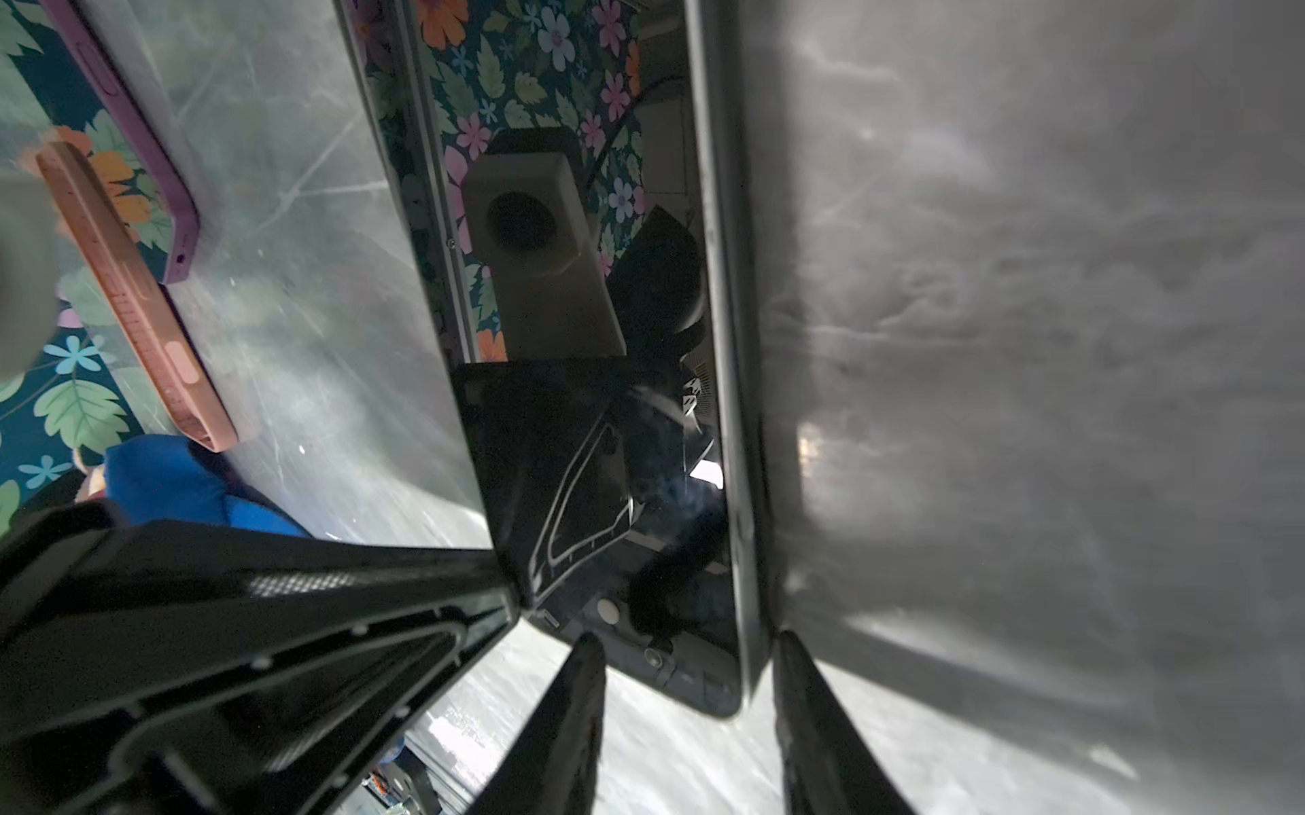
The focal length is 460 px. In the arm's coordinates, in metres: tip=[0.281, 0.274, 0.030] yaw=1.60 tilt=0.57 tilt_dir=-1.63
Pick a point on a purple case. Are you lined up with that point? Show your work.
Purple case: pixel (187, 230)
Going straight down, the gripper lands at: (681, 646)
Offset right in the image ≈ -0.227 m
Offset up in the image ≈ 0.067 m
Image right, in the arm's axes = (cos(yaw), sin(yaw)) = (cos(1.60), sin(1.60)) = (-0.029, 1.000)
Image up, in the arm's axes = (-sin(yaw), cos(yaw)) = (-1.000, -0.029)
Move = offset right × image right + offset up × image up = -0.227 × (-0.029, 1.000) + 0.067 × (-1.000, -0.029) = (-0.060, -0.229) m
Goal = tip + move = (0.281, 0.274) + (-0.060, -0.229) = (0.221, 0.045) m
Length of the move = √((-0.060)² + (-0.229)²) = 0.237 m
Lined up (within 0.02 m)? 0.237 ≥ 0.02, so no
